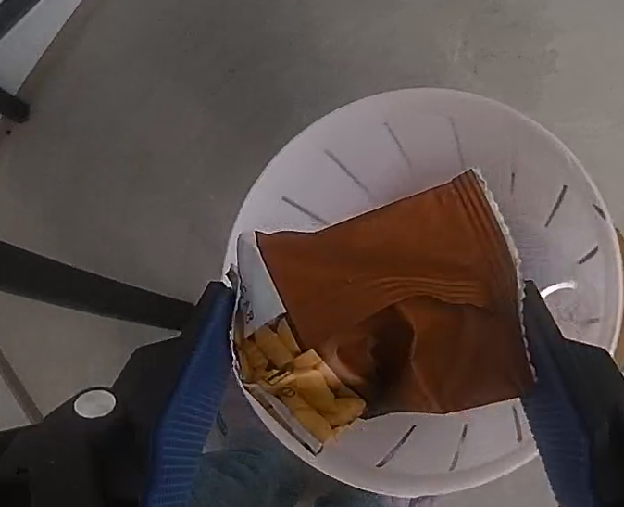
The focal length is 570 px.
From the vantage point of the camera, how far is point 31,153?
1.235 metres

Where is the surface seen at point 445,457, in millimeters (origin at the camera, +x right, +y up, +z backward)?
(84, -137, -354)

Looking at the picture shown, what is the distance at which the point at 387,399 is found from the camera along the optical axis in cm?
10.0

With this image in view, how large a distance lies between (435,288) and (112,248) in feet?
3.505

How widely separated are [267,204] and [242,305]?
10.72 inches

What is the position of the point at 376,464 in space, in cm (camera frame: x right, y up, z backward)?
(3.8, -13.6, -34.5)

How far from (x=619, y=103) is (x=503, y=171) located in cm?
53.5

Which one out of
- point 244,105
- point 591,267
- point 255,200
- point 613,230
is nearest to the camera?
point 613,230

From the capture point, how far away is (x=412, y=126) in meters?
0.370

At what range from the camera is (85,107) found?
1.184 metres

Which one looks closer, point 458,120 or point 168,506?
point 168,506

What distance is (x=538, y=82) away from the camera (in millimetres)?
821

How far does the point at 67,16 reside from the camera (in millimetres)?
1280

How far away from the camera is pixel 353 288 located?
0.346 ft

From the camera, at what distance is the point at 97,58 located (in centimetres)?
119.8

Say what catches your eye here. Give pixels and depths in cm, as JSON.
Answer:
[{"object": "crumpled brown snack wrapper", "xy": [416, 293], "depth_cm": 10.2}, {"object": "white slotted plastic bin", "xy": [416, 135], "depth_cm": 37.9}]

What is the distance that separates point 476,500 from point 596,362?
2.606 feet

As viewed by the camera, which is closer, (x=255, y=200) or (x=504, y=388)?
(x=504, y=388)
